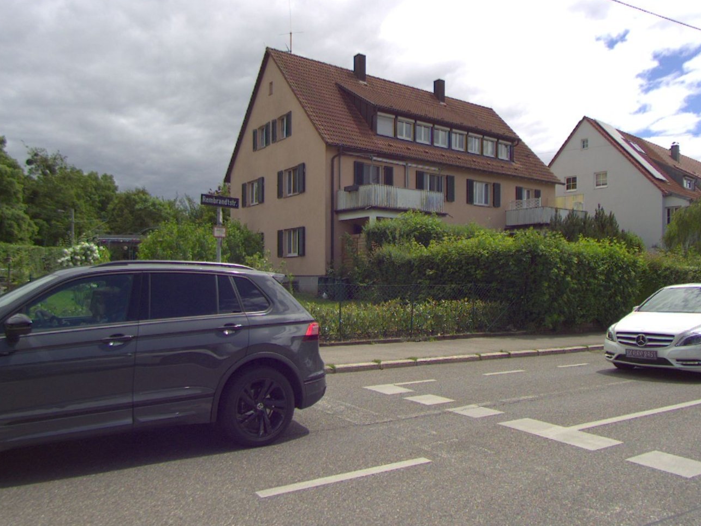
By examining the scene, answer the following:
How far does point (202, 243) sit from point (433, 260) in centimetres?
750

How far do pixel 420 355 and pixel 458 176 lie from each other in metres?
20.1

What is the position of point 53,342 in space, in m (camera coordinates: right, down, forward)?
(-2.27, 0.59, 4.02)

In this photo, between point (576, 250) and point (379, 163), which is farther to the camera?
point (379, 163)

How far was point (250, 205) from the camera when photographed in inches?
1163

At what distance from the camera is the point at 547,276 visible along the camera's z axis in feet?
49.8

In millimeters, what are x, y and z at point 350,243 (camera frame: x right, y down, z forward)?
(-24, -741, 22021)

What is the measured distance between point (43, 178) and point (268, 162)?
2457 inches

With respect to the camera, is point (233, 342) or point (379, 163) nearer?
point (233, 342)

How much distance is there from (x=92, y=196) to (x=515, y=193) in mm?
67090

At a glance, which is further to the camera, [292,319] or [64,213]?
[64,213]

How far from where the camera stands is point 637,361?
402 inches

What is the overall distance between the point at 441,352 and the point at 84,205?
7833 cm

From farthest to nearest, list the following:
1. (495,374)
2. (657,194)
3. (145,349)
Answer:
(657,194) > (495,374) > (145,349)

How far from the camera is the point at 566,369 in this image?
916 centimetres

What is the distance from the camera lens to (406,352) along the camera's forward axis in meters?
10.4

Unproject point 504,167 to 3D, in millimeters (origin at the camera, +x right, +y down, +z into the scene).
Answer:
(8690, -5173, 30758)

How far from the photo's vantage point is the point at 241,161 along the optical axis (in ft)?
100

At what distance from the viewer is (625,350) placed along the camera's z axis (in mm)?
9567

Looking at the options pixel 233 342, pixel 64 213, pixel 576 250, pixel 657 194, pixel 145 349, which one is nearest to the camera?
pixel 145 349

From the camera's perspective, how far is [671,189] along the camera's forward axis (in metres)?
38.2

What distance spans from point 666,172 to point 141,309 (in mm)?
48097

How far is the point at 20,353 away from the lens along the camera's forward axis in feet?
12.6
